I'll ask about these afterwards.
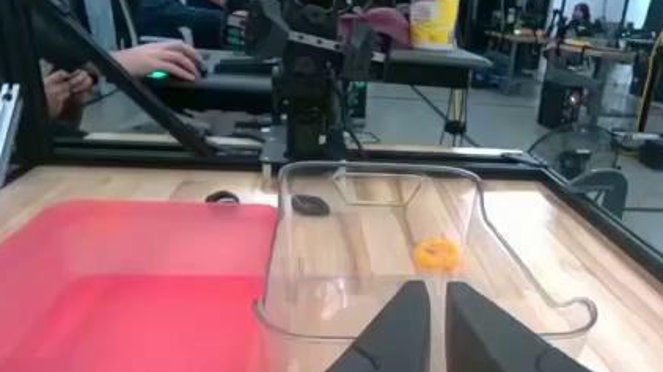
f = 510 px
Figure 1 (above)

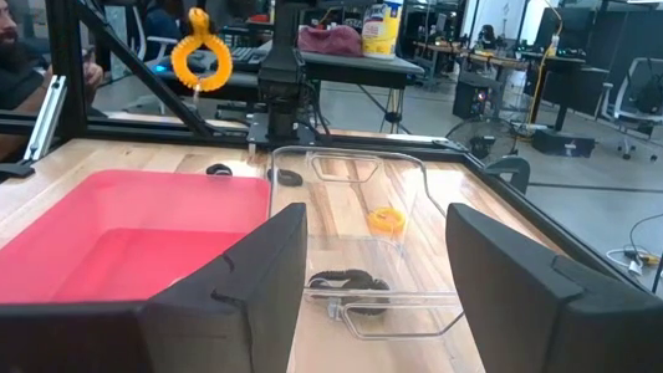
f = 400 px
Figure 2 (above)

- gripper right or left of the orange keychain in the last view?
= right
